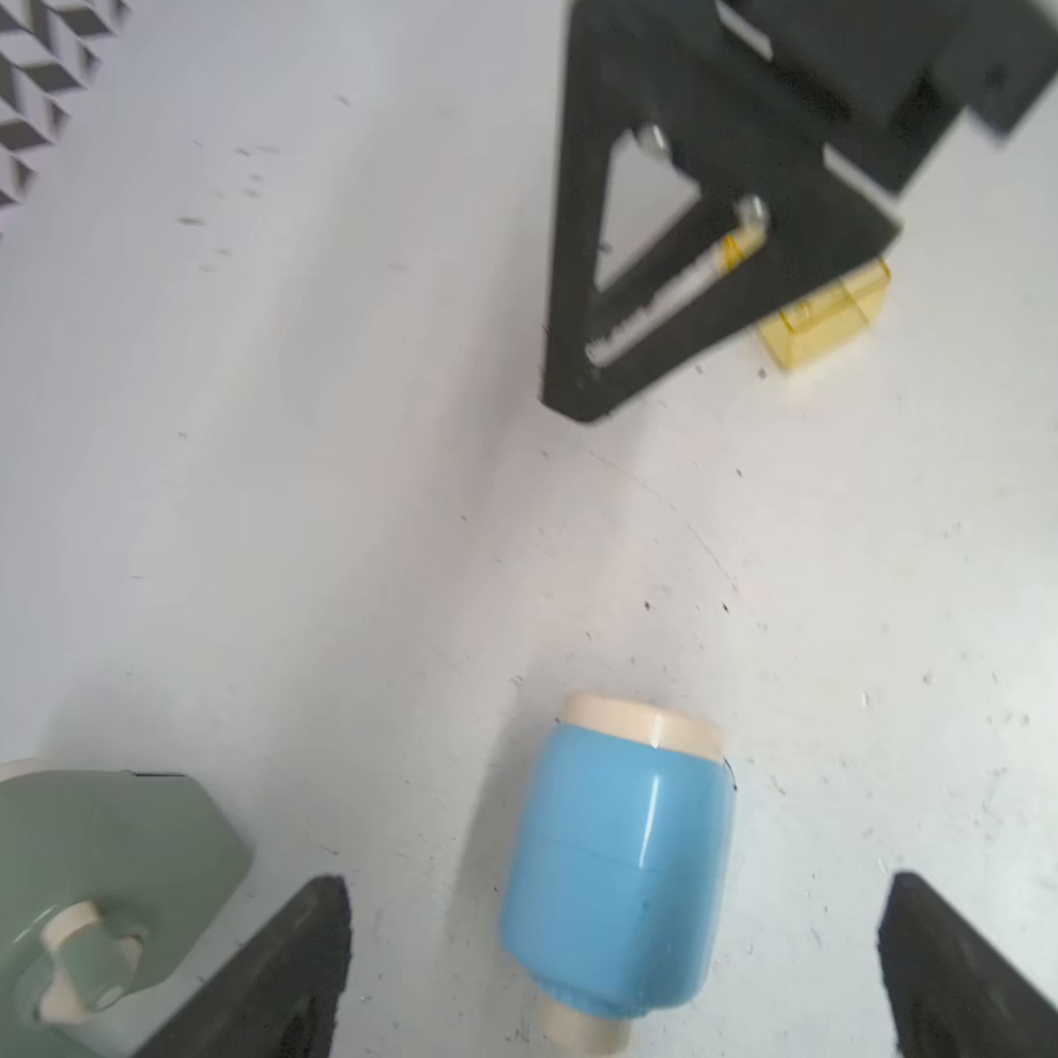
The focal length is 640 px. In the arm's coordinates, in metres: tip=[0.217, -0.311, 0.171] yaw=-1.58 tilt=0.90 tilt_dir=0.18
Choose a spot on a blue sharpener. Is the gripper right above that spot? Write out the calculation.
Blue sharpener: pixel (617, 835)
Spot straight below the gripper: (647, 868)
Error right in the image: about -0.007 m
Error up in the image: about 0.006 m
Image right, in the arm's axes = (cos(yaw), sin(yaw)) = (cos(-1.58), sin(-1.58)) = (-0.009, -1.000)
Image up, in the arm's axes = (-sin(yaw), cos(yaw)) = (1.000, -0.009)
Move = error right * image right + error up * image up = -0.007 * (-0.009, -1.000) + 0.006 * (1.000, -0.009) = (0.006, 0.007) m
New position = tip + move = (0.217, -0.311) + (0.006, 0.007) = (0.223, -0.304) m
Length of the move = sqrt(0.006^2 + 0.007^2) = 0.009 m
Lined up (within 0.02 m)? 0.009 < 0.02, so yes
